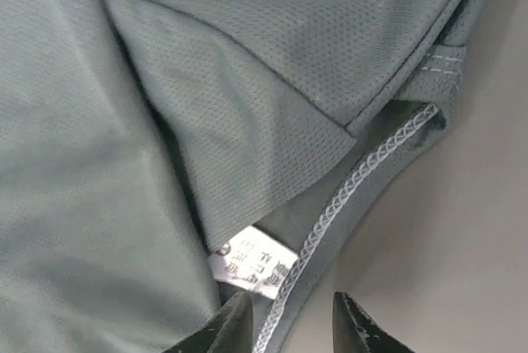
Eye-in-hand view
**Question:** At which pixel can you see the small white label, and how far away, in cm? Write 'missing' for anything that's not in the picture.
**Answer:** <254, 268>, 15.2 cm

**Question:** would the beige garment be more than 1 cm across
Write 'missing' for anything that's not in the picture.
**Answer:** missing

